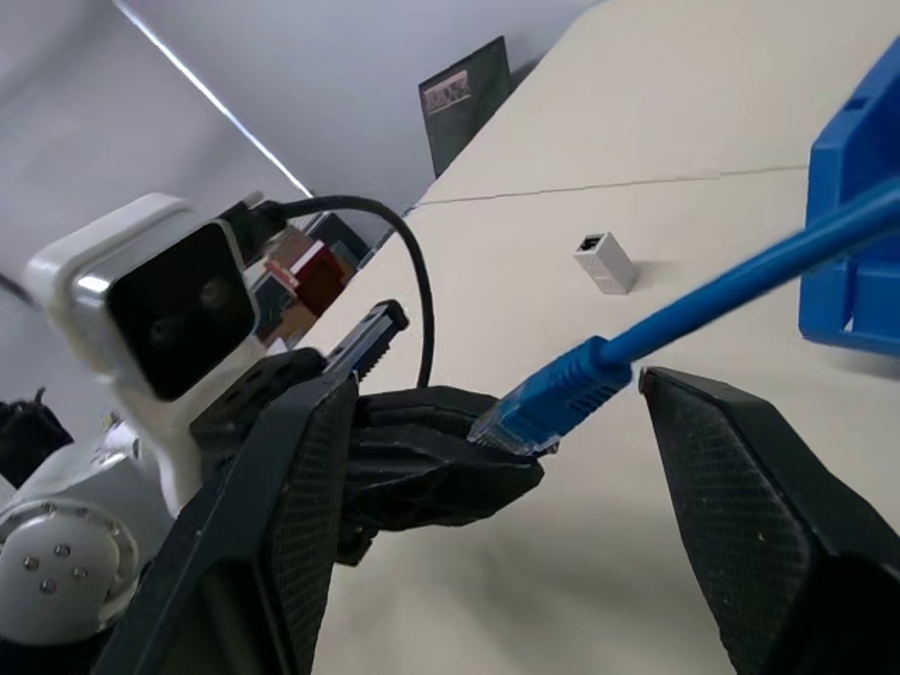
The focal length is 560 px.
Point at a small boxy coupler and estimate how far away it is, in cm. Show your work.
Location: (606, 265)
Edge pixels: (585, 236), (629, 291)
Span in the image = sqrt((629 - 585)^2 + (291 - 236)^2) = 70 px
Actual span ≈ 4.1 cm
Distance = focal length * actual span / span in the image = 560 * 4.1 / 70 = 32.8 cm
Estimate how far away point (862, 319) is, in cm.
17.6
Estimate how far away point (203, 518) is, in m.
0.061
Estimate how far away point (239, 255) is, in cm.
17.6
